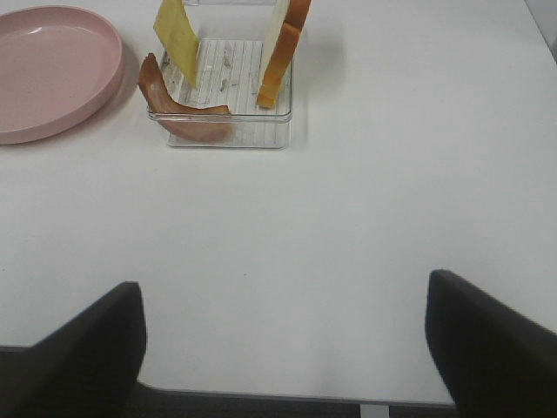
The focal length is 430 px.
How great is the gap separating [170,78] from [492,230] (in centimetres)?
33.9

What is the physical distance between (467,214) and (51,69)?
1.520 feet

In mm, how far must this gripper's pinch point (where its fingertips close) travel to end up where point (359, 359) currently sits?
223

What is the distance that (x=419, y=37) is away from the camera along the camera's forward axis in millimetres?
526

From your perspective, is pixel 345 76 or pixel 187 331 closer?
pixel 187 331

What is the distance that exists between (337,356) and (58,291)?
0.734 ft

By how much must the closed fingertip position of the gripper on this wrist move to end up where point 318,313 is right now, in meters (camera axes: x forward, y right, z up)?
(0.215, 0.030, -0.062)

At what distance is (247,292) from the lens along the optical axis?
346mm

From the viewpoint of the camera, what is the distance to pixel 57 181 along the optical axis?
0.41 metres

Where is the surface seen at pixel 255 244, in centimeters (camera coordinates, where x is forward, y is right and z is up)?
(37.0, -2.0, -4.4)

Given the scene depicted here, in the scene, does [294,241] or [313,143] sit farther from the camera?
[313,143]

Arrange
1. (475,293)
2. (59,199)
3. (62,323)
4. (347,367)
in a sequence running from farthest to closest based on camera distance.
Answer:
1. (59,199)
2. (62,323)
3. (347,367)
4. (475,293)

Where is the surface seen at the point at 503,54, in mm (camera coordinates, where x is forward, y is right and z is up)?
(505, 259, 159)

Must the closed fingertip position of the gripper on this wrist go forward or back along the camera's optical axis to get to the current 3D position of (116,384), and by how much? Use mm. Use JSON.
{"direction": "back", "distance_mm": 20}

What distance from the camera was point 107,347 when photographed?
0.315ft

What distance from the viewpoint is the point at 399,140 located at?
17.08 inches

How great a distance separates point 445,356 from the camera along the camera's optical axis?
0.11 meters

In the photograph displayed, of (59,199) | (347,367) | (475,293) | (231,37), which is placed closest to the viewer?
(475,293)

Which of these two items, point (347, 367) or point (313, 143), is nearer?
point (347, 367)

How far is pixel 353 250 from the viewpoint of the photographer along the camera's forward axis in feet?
1.20

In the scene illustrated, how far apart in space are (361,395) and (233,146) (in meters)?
0.25

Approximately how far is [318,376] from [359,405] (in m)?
0.03

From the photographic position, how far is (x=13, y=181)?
0.41 m

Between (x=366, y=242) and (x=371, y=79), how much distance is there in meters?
0.21

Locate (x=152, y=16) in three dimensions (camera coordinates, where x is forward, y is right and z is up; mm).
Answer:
(557, -160, 223)

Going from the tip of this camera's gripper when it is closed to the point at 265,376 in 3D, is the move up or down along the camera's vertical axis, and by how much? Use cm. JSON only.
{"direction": "down", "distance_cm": 9.9}

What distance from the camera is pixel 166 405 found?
0.30 metres
